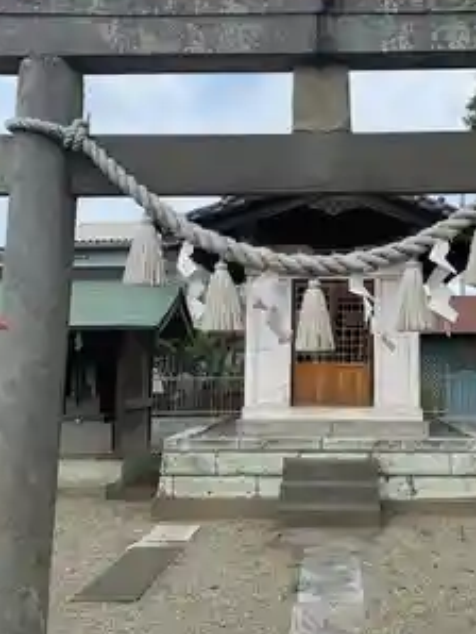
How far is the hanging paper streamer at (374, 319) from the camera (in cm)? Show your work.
Endpoints: (352, 275), (390, 352)
True span ≈ 44.9 cm
Span in pixels = √((390 − 352)² + (352 − 275)²) = 86 px
Focal length ≈ 740 px
Distance = focal length × true span / span in pixels = 740 × 44.9 / 86 = 386.3 cm
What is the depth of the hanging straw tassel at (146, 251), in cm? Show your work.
Endpoints: (148, 217), (136, 285)
True span ≈ 31.7 cm
Span in pixels = √((148 − 136)² + (285 − 217)²) = 69 px
Distance = focal length × true span / span in pixels = 740 × 31.7 / 69 = 340.0 cm
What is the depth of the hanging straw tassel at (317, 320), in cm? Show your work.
Endpoints: (315, 278), (315, 354)
True span ≈ 36.5 cm
Span in pixels = 354 − 278 = 76 px
Distance = focal length × true span / span in pixels = 740 × 36.5 / 76 = 355.4 cm
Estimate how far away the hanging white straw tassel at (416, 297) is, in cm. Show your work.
Endpoints: (415, 260), (413, 332)
True span ≈ 33.3 cm
Span in pixels = √((415 − 413)² + (332 − 260)²) = 72 px
Distance = focal length × true span / span in pixels = 740 × 33.3 / 72 = 342.2 cm
